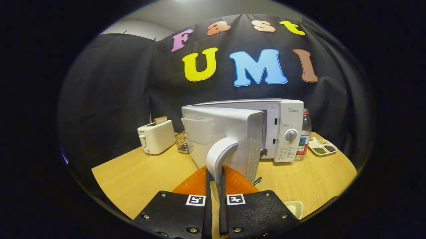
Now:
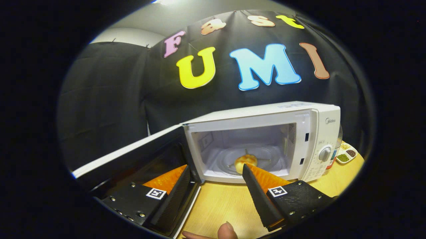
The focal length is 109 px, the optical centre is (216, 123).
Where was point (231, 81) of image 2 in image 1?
[228, 78]
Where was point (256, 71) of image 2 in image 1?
[250, 71]
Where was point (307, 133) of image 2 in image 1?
[276, 118]
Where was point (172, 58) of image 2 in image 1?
[178, 54]
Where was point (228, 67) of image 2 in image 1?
[227, 66]
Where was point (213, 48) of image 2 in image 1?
[216, 49]
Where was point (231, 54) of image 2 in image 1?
[231, 55]
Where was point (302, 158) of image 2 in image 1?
[274, 139]
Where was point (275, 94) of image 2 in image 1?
[263, 91]
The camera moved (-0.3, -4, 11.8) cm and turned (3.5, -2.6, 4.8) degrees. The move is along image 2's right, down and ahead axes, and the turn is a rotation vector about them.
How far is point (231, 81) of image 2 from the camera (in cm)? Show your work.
In image 1: (228, 78)
Lens distortion: too large to triangulate
Depth ≈ 54.1 cm
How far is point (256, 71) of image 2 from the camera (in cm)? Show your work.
In image 1: (250, 71)
Lens distortion: too large to triangulate
Depth ≈ 47.1 cm
